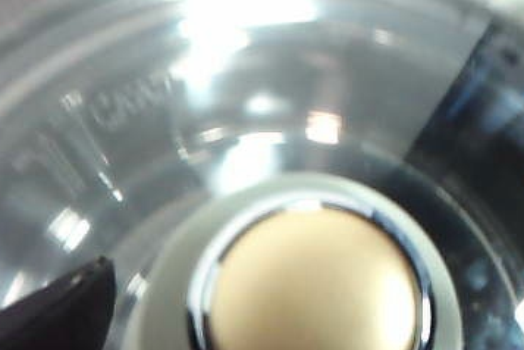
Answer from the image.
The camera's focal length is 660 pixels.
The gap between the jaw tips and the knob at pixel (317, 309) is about 9 mm.
